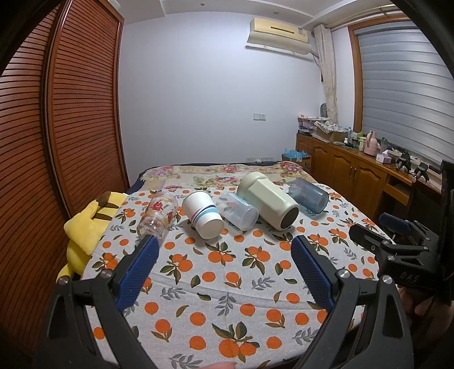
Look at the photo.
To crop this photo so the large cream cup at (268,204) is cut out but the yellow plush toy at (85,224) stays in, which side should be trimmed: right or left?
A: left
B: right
B
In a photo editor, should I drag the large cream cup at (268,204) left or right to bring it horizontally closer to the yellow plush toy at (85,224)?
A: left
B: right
A
